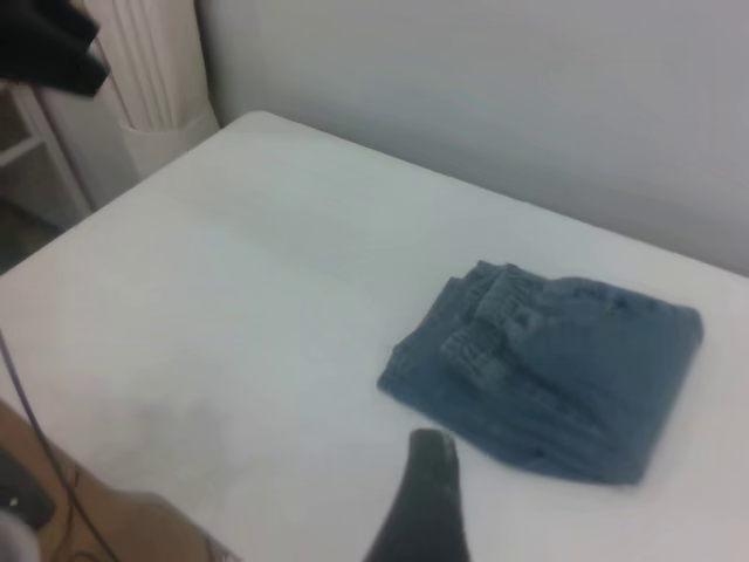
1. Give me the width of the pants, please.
Looks like 26.5 centimetres.
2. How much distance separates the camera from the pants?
About 67.8 centimetres from the camera.
